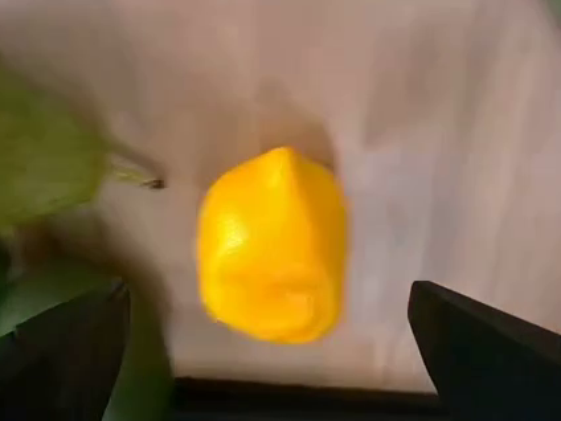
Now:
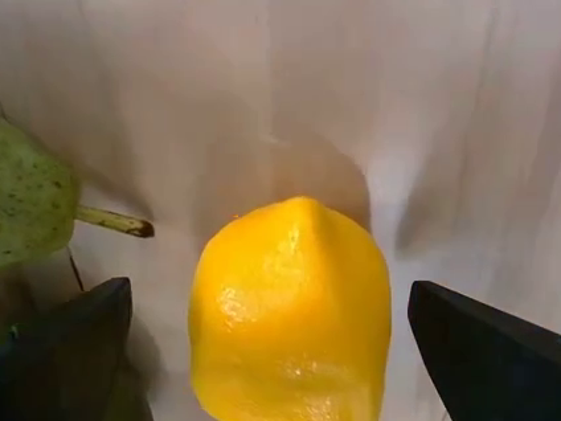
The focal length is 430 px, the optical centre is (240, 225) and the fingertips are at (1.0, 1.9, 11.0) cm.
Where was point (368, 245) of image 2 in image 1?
[333, 187]
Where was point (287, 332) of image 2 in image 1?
[272, 249]
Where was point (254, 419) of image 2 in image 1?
[249, 317]
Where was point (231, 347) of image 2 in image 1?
[230, 261]
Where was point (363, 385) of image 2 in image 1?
[328, 283]
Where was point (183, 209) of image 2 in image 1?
[188, 165]
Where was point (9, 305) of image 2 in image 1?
[43, 255]
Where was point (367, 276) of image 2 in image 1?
[329, 206]
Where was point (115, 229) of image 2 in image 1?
[133, 183]
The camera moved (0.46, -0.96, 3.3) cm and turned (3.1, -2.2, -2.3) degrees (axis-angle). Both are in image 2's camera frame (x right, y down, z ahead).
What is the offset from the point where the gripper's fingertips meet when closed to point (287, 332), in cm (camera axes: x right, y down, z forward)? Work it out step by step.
Match in image 1: (272, 249)
Lens distortion: small
Without the rotation = (272, 249) rotated by (-3.1, 2.2, 2.3) degrees = (287, 274)
Shift in y = 274 − 332 = -58 px
Pixels from centre = 274 − 225 = 49 px
Depth = (focal length × move down − pixels from centre × move ahead) ÷ shift = (430 × (-0.96) − 49 × 3.3) ÷ (-58) = (-412.8 − 161.7) ÷ (-58) = -574.5 ÷ (-58) = 9.9 cm
Right of the camera = (x − centre x) × depth ÷ focal length = (287 − 240) × 9.9 ÷ 430 = 1.1 cm
Down from the camera = (y − centre y) × depth ÷ focal length = (332 − 225) × 9.9 ÷ 430 = 2.5 cm
Offset = (right, down, depth) − fingertips = (1.1, 2.5, 9.9) − (1.0, 1.9, 11.0) = (0.1, 0.6, -1.1) cm
Would closing now pinch that exact spot? yes
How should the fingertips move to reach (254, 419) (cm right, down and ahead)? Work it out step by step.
Match in image 1: (249, 317)
Lens distortion: small
Without the rotation = (249, 317) rotated by (-3.1, 2.2, 2.3) degrees = (262, 342)
Shift in y = 342 − 419 = -77 px
Pixels from centre = 342 − 225 = 117 px
Depth = (focal length × move down − pixels from centre × move ahead) ÷ shift = (430 × (-0.96) − 117 × 3.3) ÷ (-77) = (-412.8 − 386.1) ÷ (-77) = -798.9 ÷ (-77) = 10.4 cm
Right of the camera = (x − centre x) × depth ÷ focal length = (254 − 240) × 10.4 ÷ 430 = 0.3 cm
Down from the camera = (y − centre y) × depth ÷ focal length = (419 − 225) × 10.4 ÷ 430 = 4.7 cm
Offset = (right, down, depth) − fingertips = (0.3, 4.7, 10.4) − (1.0, 1.9, 11.0) = (-0.7, 2.8, -0.6) cm
Would closing now pinch that exact spot? no
